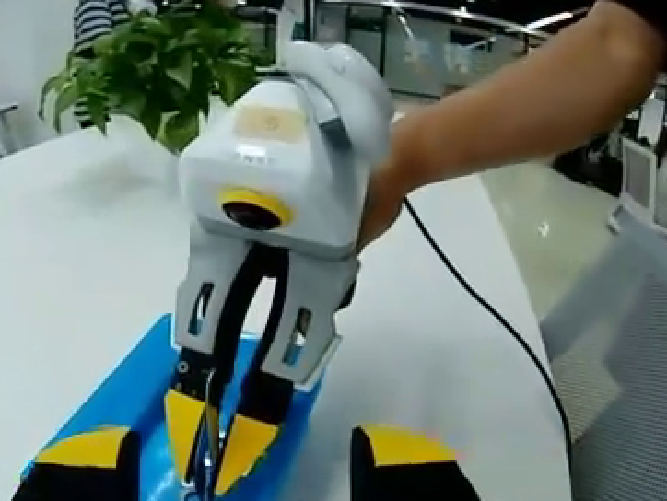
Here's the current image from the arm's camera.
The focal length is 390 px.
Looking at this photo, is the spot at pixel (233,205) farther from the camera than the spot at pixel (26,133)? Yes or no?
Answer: no
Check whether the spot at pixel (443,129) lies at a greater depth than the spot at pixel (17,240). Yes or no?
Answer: no
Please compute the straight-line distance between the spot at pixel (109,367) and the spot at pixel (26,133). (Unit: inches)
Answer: 115.0
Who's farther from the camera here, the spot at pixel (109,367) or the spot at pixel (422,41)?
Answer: spot at pixel (422,41)
